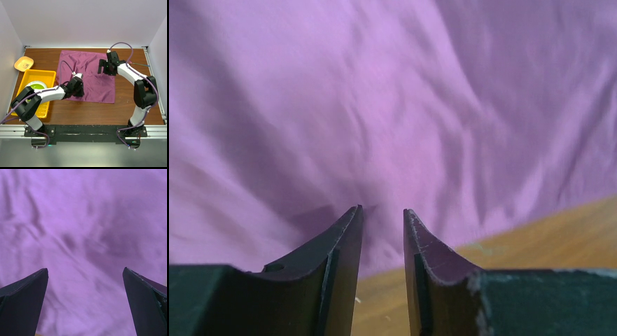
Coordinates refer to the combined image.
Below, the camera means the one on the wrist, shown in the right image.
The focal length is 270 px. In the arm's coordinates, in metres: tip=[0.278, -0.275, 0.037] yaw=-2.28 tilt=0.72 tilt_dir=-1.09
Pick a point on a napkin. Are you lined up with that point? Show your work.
Napkin: pixel (379, 105)
Where the gripper would land if it went straight down: (371, 201)
Offset right in the image ≈ 0.005 m
Offset up in the image ≈ 0.058 m
Image right, in the arm's axes = (cos(yaw), sin(yaw)) = (cos(-2.28), sin(-2.28)) = (-0.651, -0.759)
Image up, in the arm's axes = (-sin(yaw), cos(yaw)) = (0.759, -0.651)
Move = offset right × image right + offset up × image up = 0.005 × (-0.651, -0.759) + 0.058 × (0.759, -0.651) = (0.041, -0.042) m
Goal = tip + move = (0.278, -0.275) + (0.041, -0.042) = (0.319, -0.317) m
Distance to move = √(0.041² + (-0.042)²) = 0.059 m
Lined up (within 0.02 m)? 0.059 ≥ 0.02, so no
